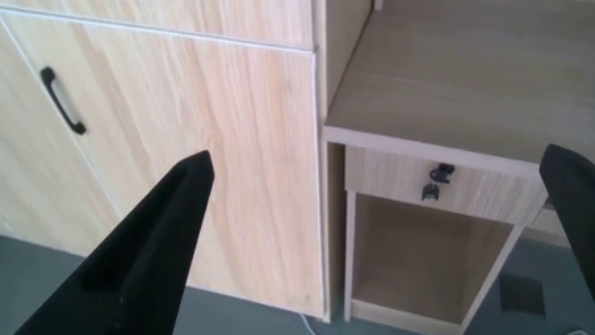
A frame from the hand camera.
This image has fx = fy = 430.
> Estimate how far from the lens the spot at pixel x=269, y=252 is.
about 35.7 inches
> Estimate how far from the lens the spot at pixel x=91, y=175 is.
about 36.2 inches
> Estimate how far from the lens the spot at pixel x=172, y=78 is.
about 24.7 inches
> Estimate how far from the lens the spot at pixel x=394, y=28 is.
about 29.2 inches
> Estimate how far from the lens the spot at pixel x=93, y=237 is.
about 46.1 inches
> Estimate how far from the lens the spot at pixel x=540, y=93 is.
about 23.8 inches
